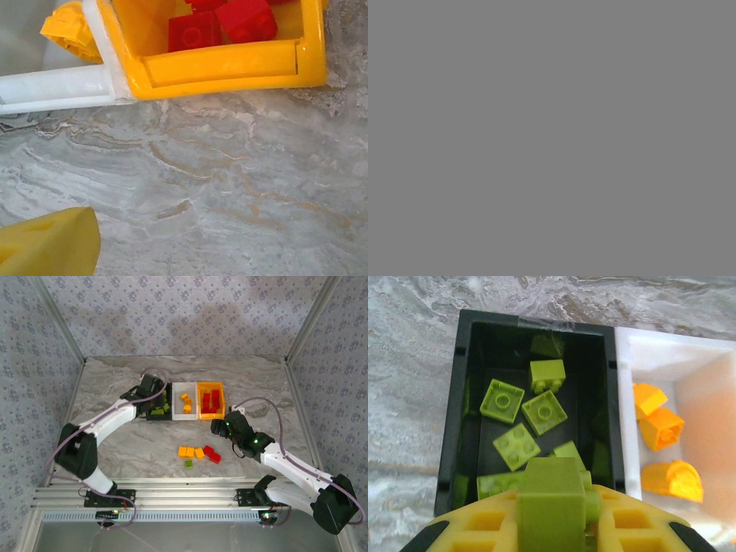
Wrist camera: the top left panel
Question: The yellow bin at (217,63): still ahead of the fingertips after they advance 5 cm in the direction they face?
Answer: Yes

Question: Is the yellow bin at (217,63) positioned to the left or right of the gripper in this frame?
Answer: Left

